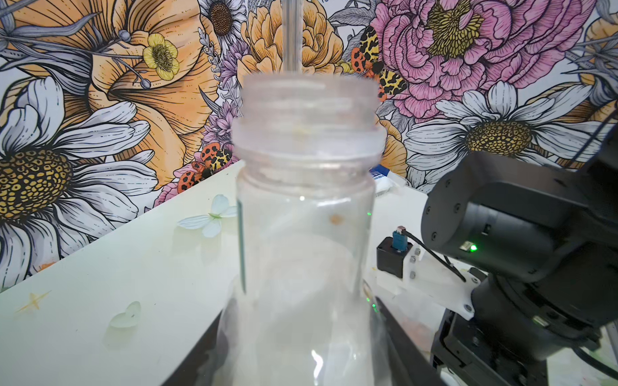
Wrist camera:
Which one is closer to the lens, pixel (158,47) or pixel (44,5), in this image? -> Pixel (44,5) is nearer the lens.
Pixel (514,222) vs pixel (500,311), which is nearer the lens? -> Pixel (514,222) sits closer.
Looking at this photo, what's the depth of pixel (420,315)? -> Roughly 31.9 cm from the viewpoint.
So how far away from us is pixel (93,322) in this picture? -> About 29.4 cm from the camera.
